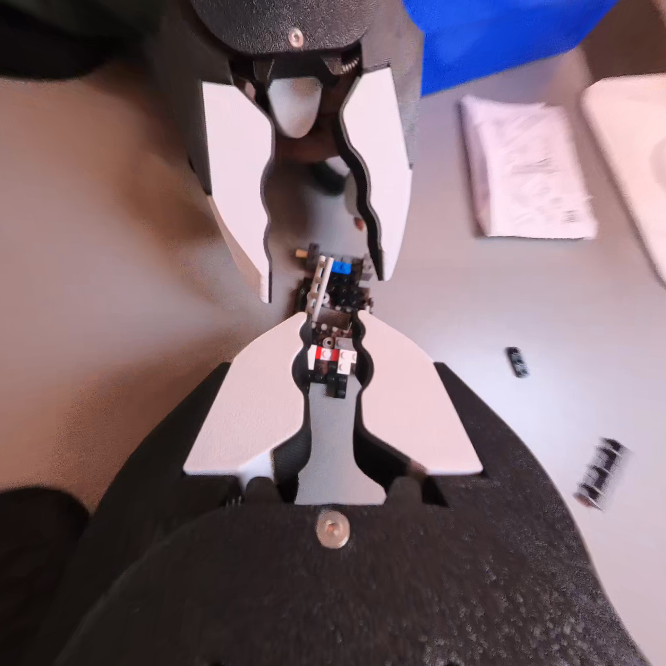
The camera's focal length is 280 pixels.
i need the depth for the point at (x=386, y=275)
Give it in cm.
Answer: approximately 15.7 cm
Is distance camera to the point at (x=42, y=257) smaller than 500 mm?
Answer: yes
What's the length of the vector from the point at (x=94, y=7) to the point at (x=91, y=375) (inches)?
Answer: approximately 11.4 in
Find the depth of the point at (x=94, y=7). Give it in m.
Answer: approximately 0.221 m
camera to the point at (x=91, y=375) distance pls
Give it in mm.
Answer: approximately 178 mm
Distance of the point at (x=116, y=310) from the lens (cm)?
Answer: approximately 18.9 cm
